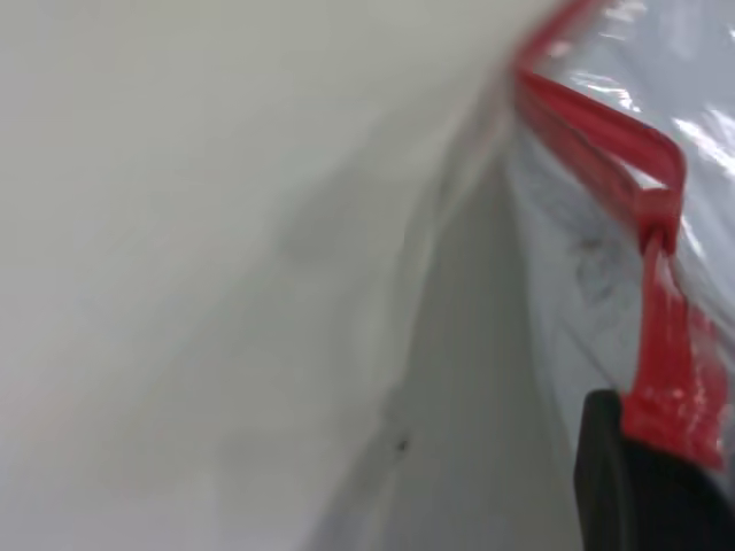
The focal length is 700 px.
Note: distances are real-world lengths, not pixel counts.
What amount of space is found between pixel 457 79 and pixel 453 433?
136 mm

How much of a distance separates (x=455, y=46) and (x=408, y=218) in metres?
0.08

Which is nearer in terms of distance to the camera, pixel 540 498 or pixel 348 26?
pixel 540 498

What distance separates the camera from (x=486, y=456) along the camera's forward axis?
204mm

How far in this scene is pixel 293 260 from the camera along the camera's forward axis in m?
0.21

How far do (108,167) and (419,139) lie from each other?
104 mm

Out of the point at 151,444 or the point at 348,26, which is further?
the point at 348,26

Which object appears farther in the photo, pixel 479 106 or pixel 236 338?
pixel 479 106

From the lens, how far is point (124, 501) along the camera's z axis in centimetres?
17.5

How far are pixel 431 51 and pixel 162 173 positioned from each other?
0.12 meters

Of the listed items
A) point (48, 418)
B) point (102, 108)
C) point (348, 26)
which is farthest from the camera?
point (348, 26)

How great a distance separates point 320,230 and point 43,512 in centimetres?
10.9

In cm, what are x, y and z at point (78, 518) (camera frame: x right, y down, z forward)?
(-7.2, 5.7, 17.1)

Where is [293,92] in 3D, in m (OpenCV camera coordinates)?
(-0.028, -0.066, 0.243)

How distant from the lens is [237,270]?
20.9cm

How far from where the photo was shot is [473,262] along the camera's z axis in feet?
0.77

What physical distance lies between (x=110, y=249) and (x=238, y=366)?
0.165 ft

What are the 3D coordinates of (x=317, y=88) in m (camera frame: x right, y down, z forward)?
(-0.020, -0.068, 0.247)

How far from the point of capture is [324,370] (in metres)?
0.20

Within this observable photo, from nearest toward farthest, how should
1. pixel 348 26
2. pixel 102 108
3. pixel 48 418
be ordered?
pixel 48 418 → pixel 102 108 → pixel 348 26

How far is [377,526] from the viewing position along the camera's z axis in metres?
0.18

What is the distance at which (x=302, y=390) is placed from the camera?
19.7 cm

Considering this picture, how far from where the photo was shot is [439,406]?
0.21m
